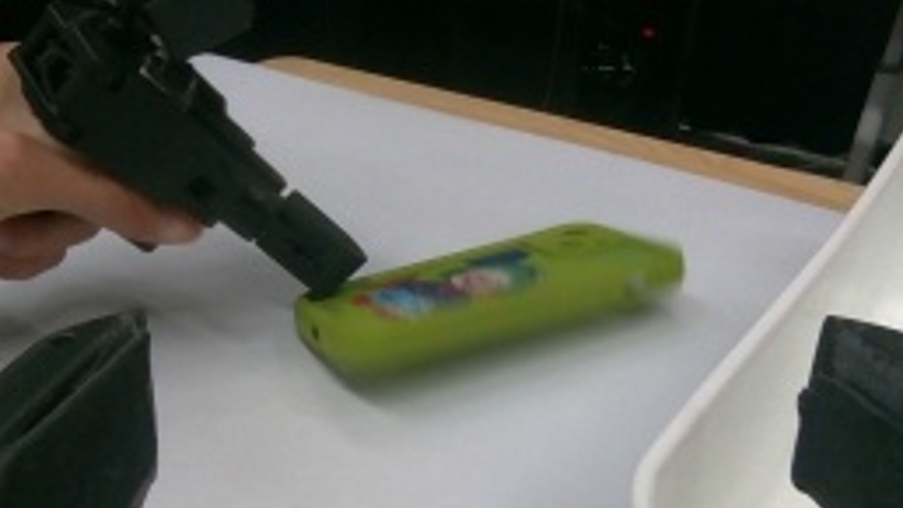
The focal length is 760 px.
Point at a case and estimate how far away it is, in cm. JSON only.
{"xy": [498, 299], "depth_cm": 28.7}
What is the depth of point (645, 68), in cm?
191.2
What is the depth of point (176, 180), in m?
0.248
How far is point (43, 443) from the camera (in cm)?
6.9
